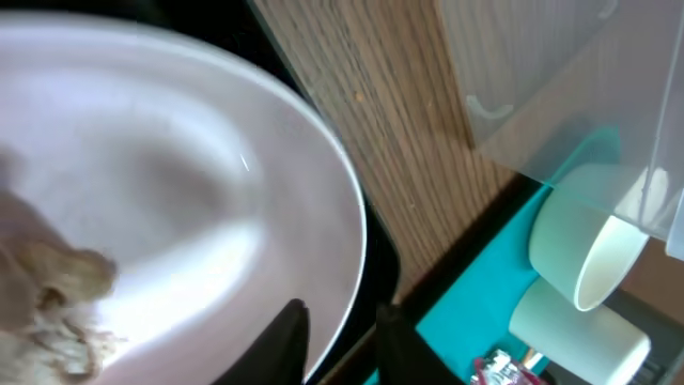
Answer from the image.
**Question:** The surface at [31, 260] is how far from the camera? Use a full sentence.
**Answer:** Relative to the camera, the surface at [31, 260] sits at a depth of 91 millimetres.

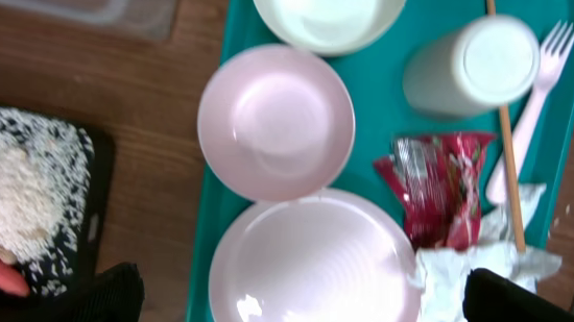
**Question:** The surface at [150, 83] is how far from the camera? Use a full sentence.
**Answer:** Relative to the camera, the surface at [150, 83] sits at a depth of 314 millimetres.

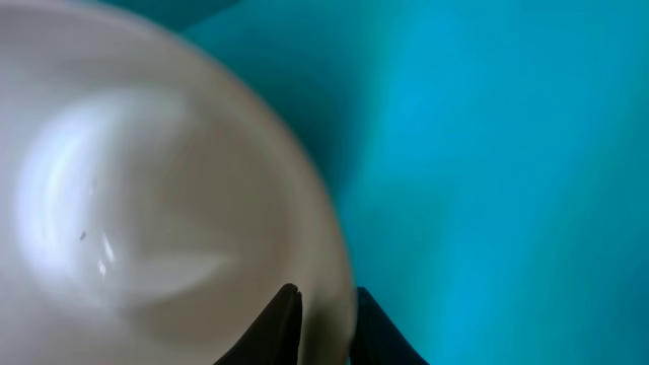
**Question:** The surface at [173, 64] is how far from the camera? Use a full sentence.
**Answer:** Relative to the camera, the surface at [173, 64] sits at a depth of 99 millimetres.

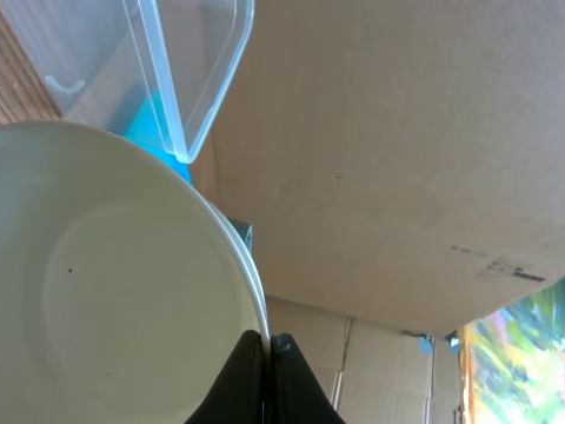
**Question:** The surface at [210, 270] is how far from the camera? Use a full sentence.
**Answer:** Relative to the camera, the surface at [210, 270] sits at a depth of 119 millimetres.

